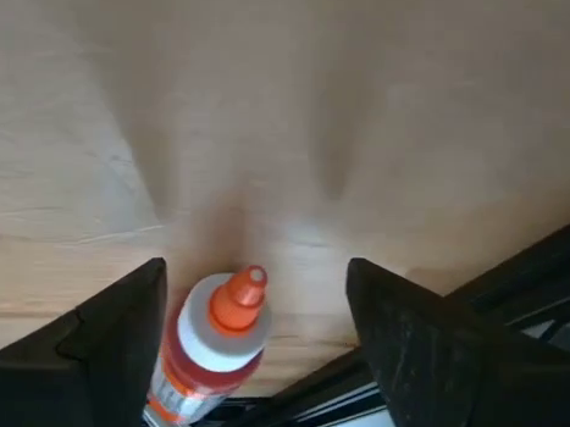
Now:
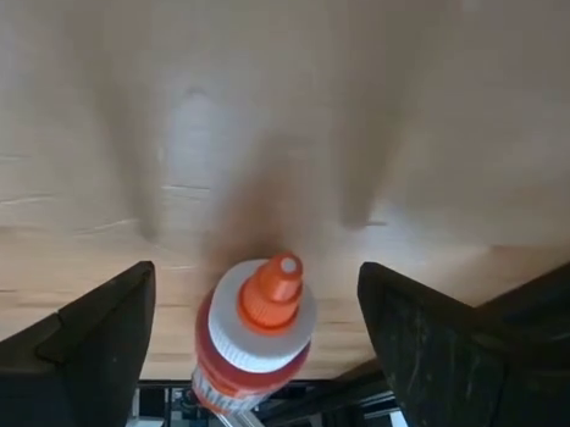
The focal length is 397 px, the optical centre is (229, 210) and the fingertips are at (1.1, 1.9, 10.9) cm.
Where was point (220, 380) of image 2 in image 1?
[184, 379]
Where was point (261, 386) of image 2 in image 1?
[220, 385]
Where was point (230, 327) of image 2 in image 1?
[200, 328]
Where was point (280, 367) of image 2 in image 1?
[239, 367]
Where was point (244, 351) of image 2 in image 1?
[210, 351]
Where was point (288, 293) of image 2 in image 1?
[254, 299]
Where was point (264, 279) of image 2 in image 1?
[234, 286]
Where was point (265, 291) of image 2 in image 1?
[235, 296]
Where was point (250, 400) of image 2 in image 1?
[208, 401]
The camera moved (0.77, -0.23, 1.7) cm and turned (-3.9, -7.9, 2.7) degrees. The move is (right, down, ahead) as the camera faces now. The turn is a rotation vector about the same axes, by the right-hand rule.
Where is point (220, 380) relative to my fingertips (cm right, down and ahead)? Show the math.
Match in image 1: (184, 379)
Lens distortion: small
With the camera's turn undone = (184, 379) rotated by (3.9, 7.9, -2.7) degrees = (247, 348)
Shift in y = 348 − 380 = -32 px
Pixels from centre = 348 − 210 = 138 px
Depth = (focal length × move down − pixels from centre × move ahead) / shift = (397 × (-0.23) − 138 × 1.7) / (-32) = (-91.31 − 234.6) / (-32) = -325.91 / (-32) = 10.2 cm
Right of the camera = (x − centre x) × depth / focal length = (220 − 229) × 10.2 / 397 = -0.2 cm
Down from the camera = (y − centre y) × depth / focal length = (380 − 210) × 10.2 / 397 = 4.4 cm
From the fingertips = (right, down, depth) − fingertips = (-0.2, 4.4, 10.2) − (1.1, 1.9, 10.9) = (-1.3, 2.5, -0.7) cm
Between the fingers? no
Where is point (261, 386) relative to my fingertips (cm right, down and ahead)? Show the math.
Match in image 1: (220, 385)
Lens distortion: small
With the camera's turn undone = (220, 385) rotated by (3.9, 7.9, -2.7) degrees = (282, 354)
Shift in y = 354 − 386 = -32 px
Pixels from centre = 354 − 210 = 144 px
Depth = (focal length × move down − pixels from centre × move ahead) / shift = (397 × (-0.23) − 144 × 1.7) / (-32) = (-91.31 − 244.8) / (-32) = -336.11 / (-32) = 10.5 cm
Right of the camera = (x − centre x) × depth / focal length = (261 − 229) × 10.5 / 397 = 0.8 cm
Down from the camera = (y − centre y) × depth / focal length = (386 − 210) × 10.5 / 397 = 4.7 cm
From the fingertips = (right, down, depth) − fingertips = (0.8, 4.7, 10.5) − (1.1, 1.9, 10.9) = (-0.3, 2.8, -0.4) cm
Between the fingers? no
